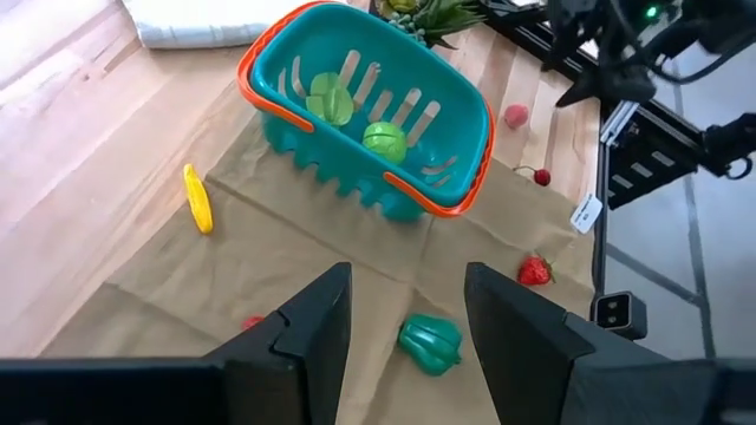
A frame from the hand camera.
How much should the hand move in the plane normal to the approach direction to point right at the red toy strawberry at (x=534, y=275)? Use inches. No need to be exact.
right 6, then down 6
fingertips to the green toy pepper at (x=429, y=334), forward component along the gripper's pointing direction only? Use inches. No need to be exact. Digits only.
7
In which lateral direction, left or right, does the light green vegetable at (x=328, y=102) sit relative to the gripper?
left
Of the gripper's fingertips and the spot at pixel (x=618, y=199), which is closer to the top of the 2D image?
the spot at pixel (x=618, y=199)
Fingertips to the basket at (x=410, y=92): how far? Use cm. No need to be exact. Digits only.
36
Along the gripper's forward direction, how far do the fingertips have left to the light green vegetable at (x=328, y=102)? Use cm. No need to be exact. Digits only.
31
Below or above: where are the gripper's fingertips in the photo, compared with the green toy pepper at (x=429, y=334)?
above
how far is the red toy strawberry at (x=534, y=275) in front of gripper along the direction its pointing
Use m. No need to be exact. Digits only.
0.28
